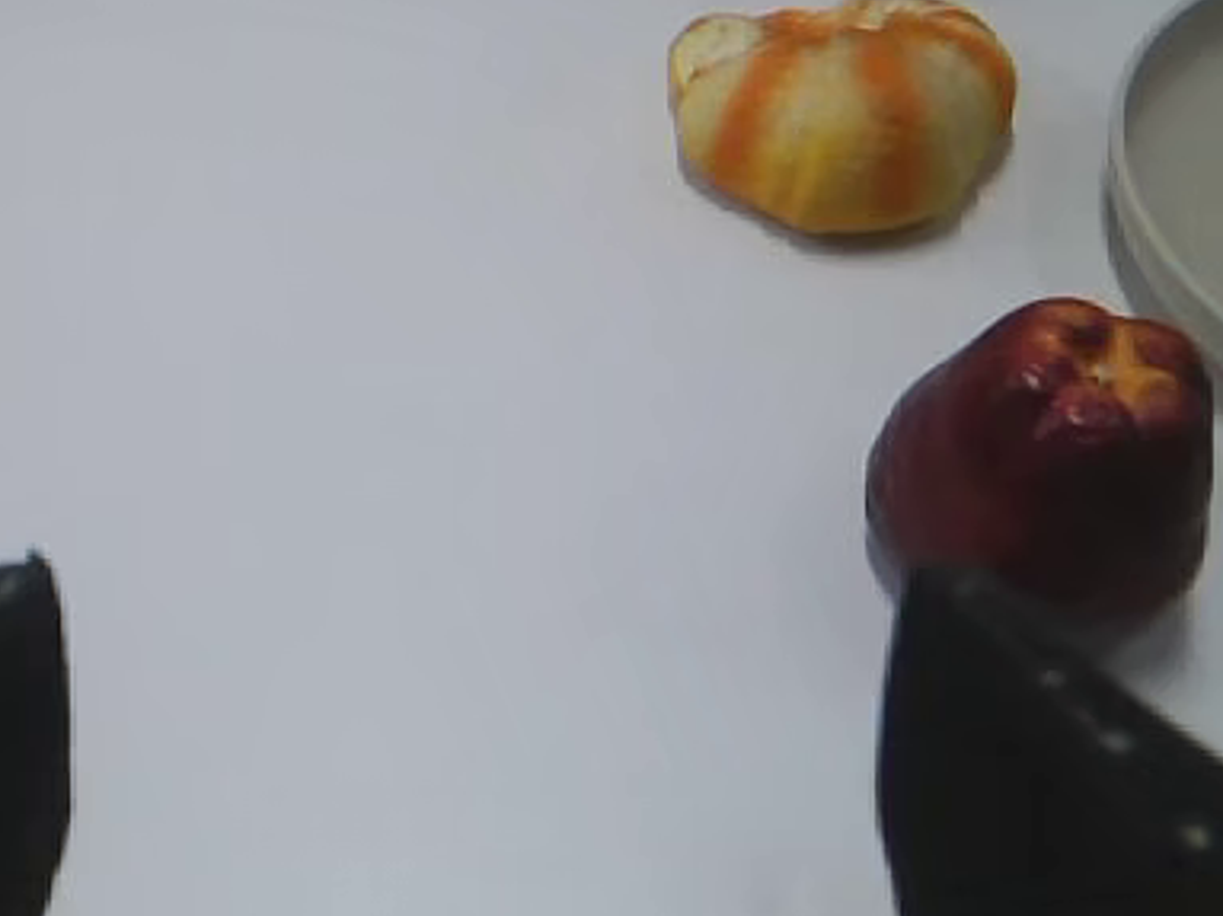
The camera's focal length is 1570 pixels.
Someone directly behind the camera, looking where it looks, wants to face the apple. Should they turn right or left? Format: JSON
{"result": "right"}

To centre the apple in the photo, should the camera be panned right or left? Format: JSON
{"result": "right"}

